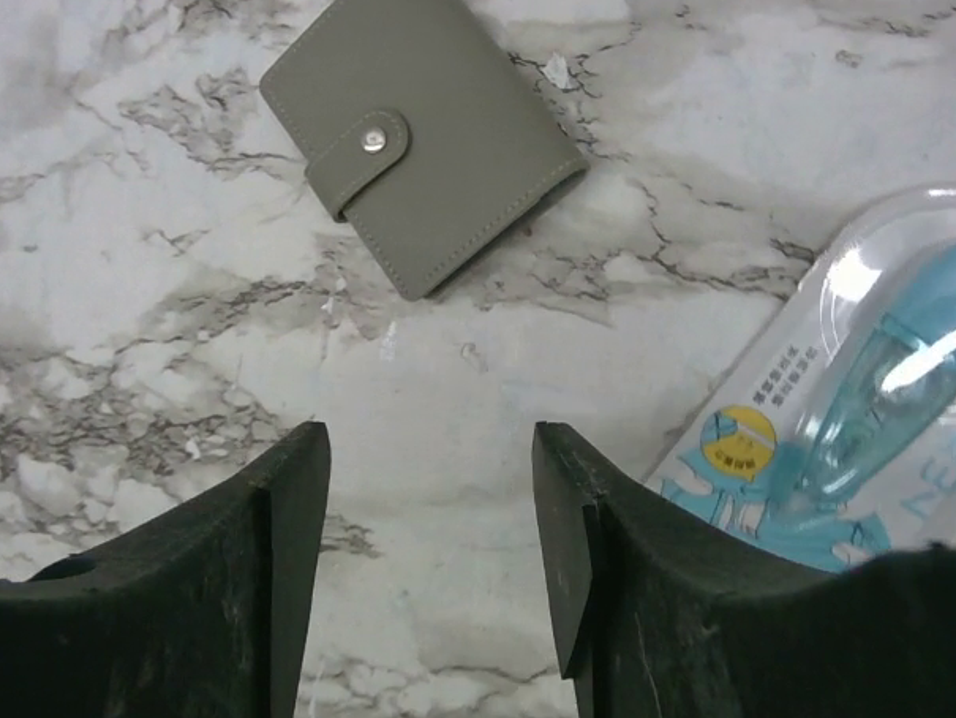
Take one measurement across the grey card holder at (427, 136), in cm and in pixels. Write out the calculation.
Real span ≈ 8.0 cm
Edges: (317, 193), (502, 53)
Apparent span = √((502 − 317)² + (193 − 53)²) = 232 px
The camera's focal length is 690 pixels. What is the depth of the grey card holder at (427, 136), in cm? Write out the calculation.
Depth = focal length × real span ÷ apparent span = 690 × 8.0 ÷ 232 = 23.8 cm
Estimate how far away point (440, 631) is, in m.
0.250
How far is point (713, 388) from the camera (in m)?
0.221
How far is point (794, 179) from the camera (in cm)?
21.4
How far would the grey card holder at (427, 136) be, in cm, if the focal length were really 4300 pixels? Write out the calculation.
Depth = focal length × real span ÷ apparent span = 4300 × 8.0 ÷ 232 = 148.3 cm
